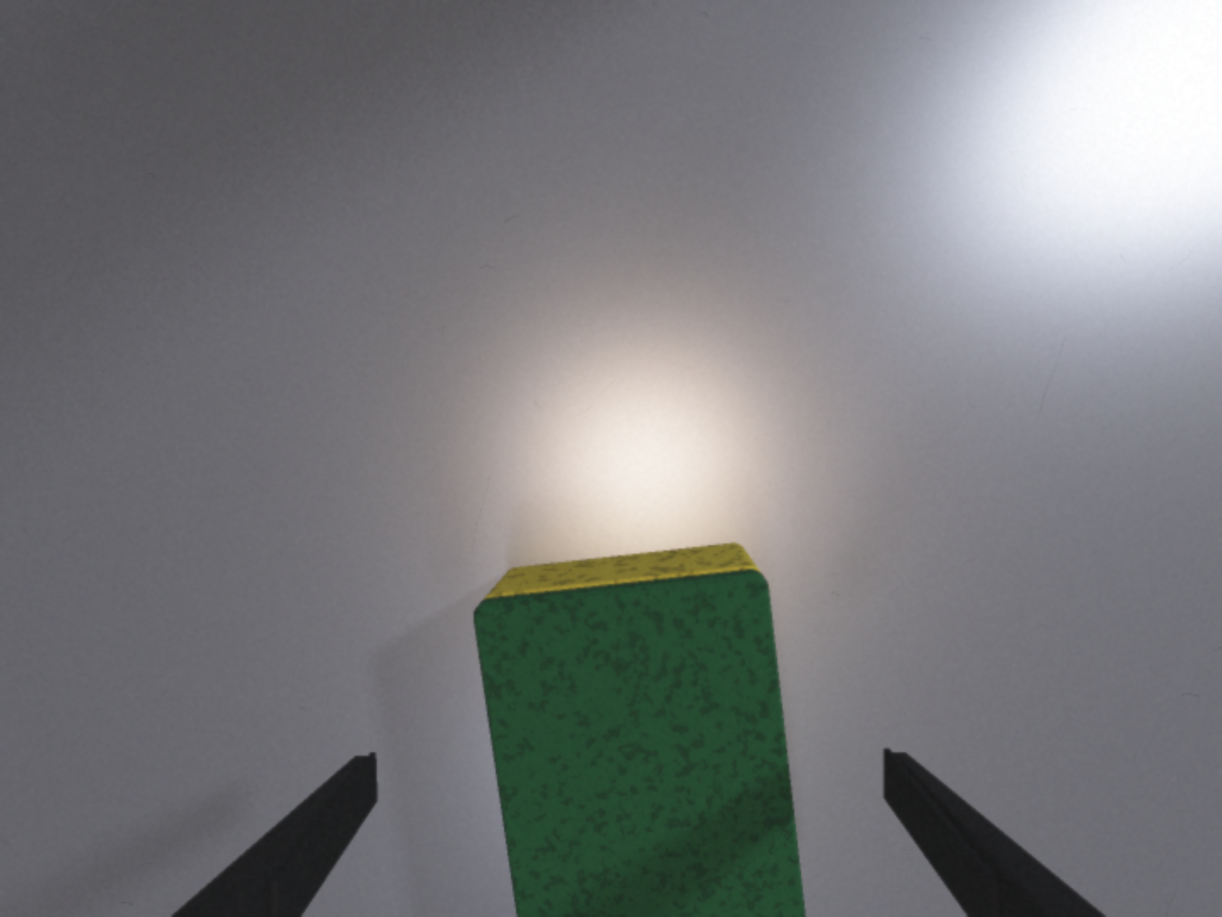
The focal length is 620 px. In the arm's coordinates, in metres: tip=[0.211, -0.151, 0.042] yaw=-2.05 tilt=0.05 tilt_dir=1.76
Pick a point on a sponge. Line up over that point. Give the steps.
Sponge: at (640, 737)
Going straight down, the gripper lands at: (630, 735)
Offset right in the picture ≈ 0.003 m
Offset up in the picture ≈ -0.001 m
Picture right, in the arm's axes = (cos(yaw), sin(yaw)) = (cos(-2.05), sin(-2.05)) = (-0.461, -0.887)
Picture up, in the arm's axes = (-sin(yaw), cos(yaw)) = (0.887, -0.461)
Move = offset right · picture right + offset up · picture up = 0.003 · (-0.461, -0.887) + (-0.001) · (0.887, -0.461) = (-0.002, -0.002) m
Target = tip + move = (0.211, -0.151) + (-0.002, -0.002) = (0.209, -0.153) m
Distance to move = √((-0.002)² + (-0.002)²) = 0.003 m
Already lined up (within 0.02 m)? 0.003 < 0.02, so yes
